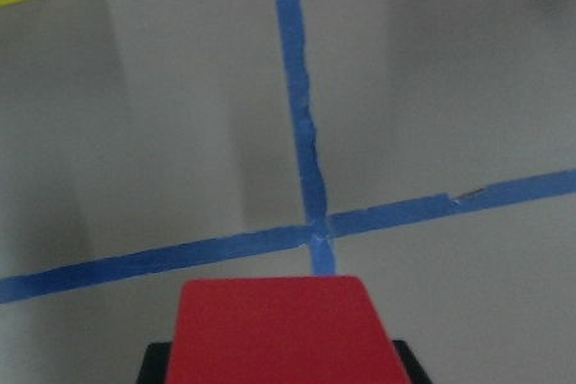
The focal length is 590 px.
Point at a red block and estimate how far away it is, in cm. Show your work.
Position in the image: (283, 364)
Opposite edges: (166, 370), (405, 370)
Apparent span = 405 - 166 = 239 px
True span ≈ 5.1 cm
Distance from the camera = focal length × true span / apparent span = 590 × 5.1 / 239 = 12.6 cm
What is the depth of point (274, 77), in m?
0.217
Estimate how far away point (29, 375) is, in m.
0.225
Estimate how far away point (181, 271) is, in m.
0.225
